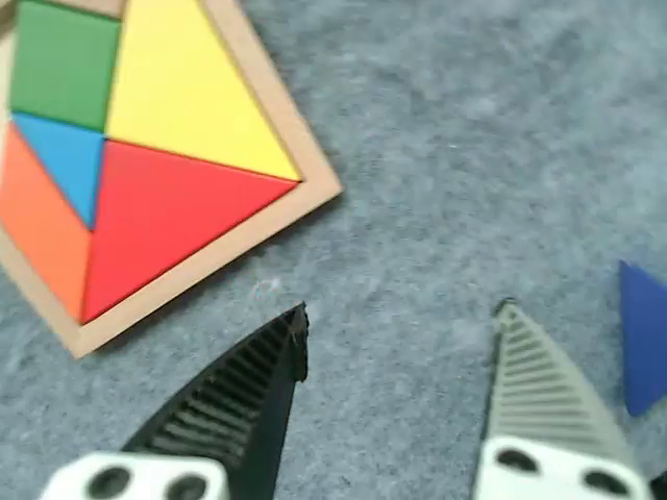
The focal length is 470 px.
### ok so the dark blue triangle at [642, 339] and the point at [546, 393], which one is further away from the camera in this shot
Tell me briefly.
The dark blue triangle at [642, 339].

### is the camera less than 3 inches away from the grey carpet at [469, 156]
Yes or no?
No

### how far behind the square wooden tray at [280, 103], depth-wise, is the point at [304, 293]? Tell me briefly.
About 1.0 inches further away.

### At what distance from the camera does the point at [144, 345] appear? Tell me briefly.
It's roughly 7.5 inches from the lens.

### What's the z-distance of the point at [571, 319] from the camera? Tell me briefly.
7.1 inches.

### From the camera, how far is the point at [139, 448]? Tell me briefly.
3.1 inches, roughly.

